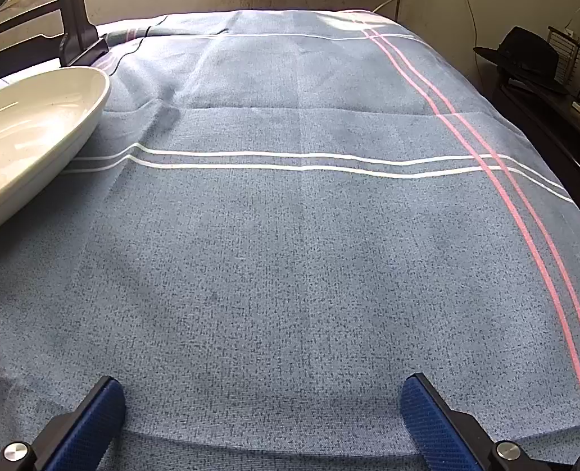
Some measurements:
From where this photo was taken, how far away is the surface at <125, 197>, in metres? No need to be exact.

Around 0.17 m.

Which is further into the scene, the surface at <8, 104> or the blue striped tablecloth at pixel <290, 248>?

The surface at <8, 104>.

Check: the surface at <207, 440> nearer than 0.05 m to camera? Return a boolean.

False

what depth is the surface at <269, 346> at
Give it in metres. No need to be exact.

Around 0.12 m.

